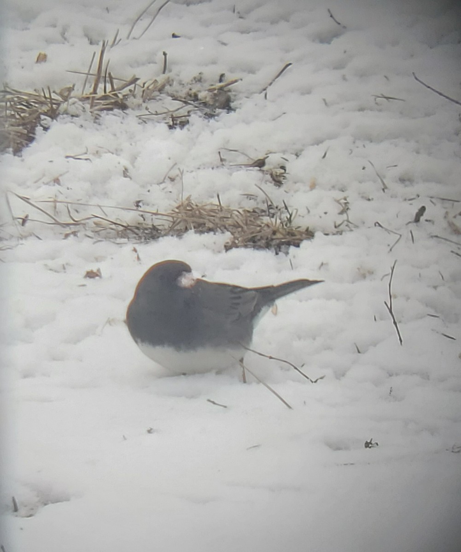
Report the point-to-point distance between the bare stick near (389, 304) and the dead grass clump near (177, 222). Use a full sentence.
As the crow flies, the bare stick near (389, 304) to the dead grass clump near (177, 222) is 189 mm.
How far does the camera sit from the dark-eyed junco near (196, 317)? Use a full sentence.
From the look of it, the dark-eyed junco near (196, 317) is 588 mm from the camera.
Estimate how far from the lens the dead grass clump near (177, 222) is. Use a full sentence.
The distance between the lens and the dead grass clump near (177, 222) is 747 mm.
